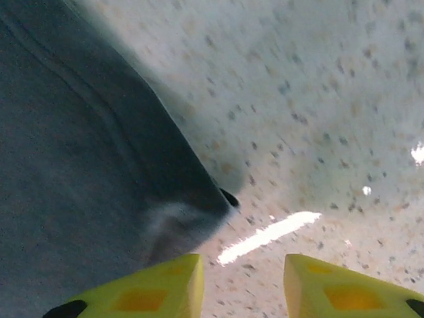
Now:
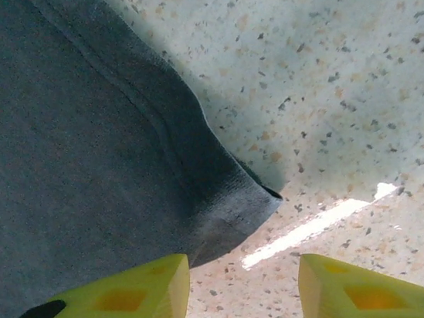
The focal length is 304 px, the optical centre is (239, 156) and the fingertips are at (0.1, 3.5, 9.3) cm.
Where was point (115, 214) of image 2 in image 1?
[60, 213]
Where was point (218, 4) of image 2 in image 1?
[162, 3]
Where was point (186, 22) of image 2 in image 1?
[129, 21]
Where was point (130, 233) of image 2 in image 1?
[77, 233]
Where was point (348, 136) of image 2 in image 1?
[300, 149]
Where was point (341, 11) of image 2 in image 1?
[292, 19]
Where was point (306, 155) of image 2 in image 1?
[257, 167]
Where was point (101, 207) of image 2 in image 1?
[44, 205]
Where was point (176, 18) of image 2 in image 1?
[119, 16]
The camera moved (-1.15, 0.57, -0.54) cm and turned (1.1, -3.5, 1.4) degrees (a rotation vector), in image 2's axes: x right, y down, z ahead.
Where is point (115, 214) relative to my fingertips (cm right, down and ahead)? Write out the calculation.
Match in image 1: (60, 213)
Lens distortion: small
Without the rotation = (60, 213) rotated by (-1.1, 3.5, -1.4) degrees = (85, 221)
Disparity in x = 85 - 115 = -30 px
Pixels from centre = 85 - 239 = -154 px
Depth = (focal length * move right - pixels from centre * move ahead) / disparity = (304 * (-1.15) - (-154) * (-0.54)) / (-30) = (-349.6 - 83.16) / (-30) = -432.76 / (-30) = 14.4 cm
Right of the camera = (x - centre x) * depth / focal length = (115 - 239) * 14.4 / 304 = -5.9 cm
Down from the camera = (y - centre y) * depth / focal length = (214 - 156) * 14.4 / 304 = 2.7 cm
Offset = (right, down, depth) - fingertips = (-5.9, 2.7, 14.4) - (0.1, 3.5, 9.3) = (-6.0, -0.8, 5.1) cm
Would closing now pinch that exact spot? no
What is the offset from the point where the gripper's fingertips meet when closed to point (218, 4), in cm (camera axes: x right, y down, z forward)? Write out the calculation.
Match in image 1: (162, 3)
Lens distortion: small
Without the rotation = (162, 3) rotated by (-1.1, 3.5, -1.4) degrees = (179, 14)
Disparity in x = 179 - 218 = -39 px
Pixels from centre = 179 - 239 = -60 px
Depth = (focal length * move right - pixels from centre * move ahead) / disparity = (304 * (-1.15) - (-60) * (-0.54)) / (-39) = (-349.6 - 32.4) / (-39) = -382 / (-39) = 9.8 cm
Right of the camera = (x - centre x) * depth / focal length = (218 - 239) * 9.8 / 304 = -0.7 cm
Down from the camera = (y - centre y) * depth / focal length = (4 - 156) * 9.8 / 304 = -4.9 cm
Offset = (right, down, depth) - fingertips = (-0.7, -4.9, 9.8) - (0.1, 3.5, 9.3) = (-0.8, -8.4, 0.5) cm
Would closing now pinch that exact spot? no
